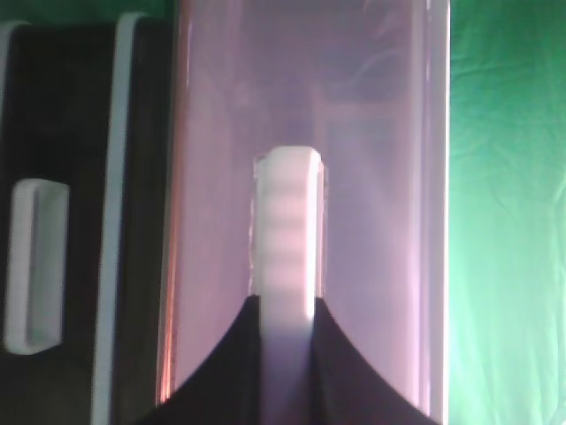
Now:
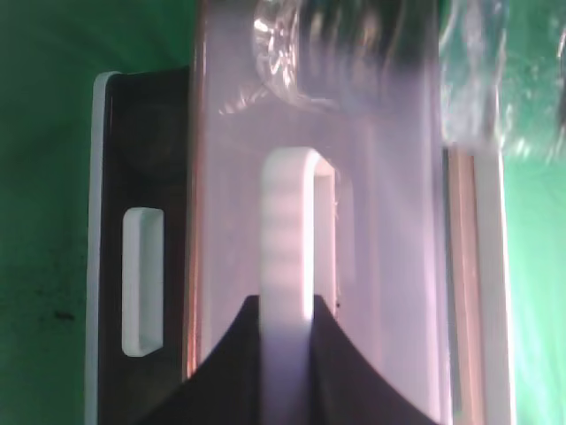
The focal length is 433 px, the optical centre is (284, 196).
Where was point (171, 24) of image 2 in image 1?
out of view
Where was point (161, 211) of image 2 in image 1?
[66, 186]
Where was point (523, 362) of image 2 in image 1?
[460, 365]
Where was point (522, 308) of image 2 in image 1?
[460, 310]
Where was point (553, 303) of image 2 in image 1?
[491, 305]
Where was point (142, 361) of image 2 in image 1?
[30, 360]
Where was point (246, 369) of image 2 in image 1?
on the gripper
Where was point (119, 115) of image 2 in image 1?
[25, 71]
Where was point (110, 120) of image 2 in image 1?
[13, 77]
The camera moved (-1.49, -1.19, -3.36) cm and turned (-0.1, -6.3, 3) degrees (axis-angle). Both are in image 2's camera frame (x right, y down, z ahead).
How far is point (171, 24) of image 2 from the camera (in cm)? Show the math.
Match in image 1: out of view, so can't triangulate
Depth by eye ≈ 47.4 cm
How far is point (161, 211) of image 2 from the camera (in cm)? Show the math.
Match in image 1: (66, 186)
Lens distortion: small
With the camera's turn undone = (66, 186) rotated by (0.1, 6.3, -3) degrees = (123, 195)
Parallax in x = 123 - 161 = -38 px
Pixels from centre = 123 - 284 = -161 px
Depth = (focal length × move right - pixels from centre × move ahead) / parallax = (433 × (-1.49) - (-161) × (-3.36)) / (-38) = (-645.17 - 540.96) / (-38) = -1186.13 / (-38) = 31.2 cm
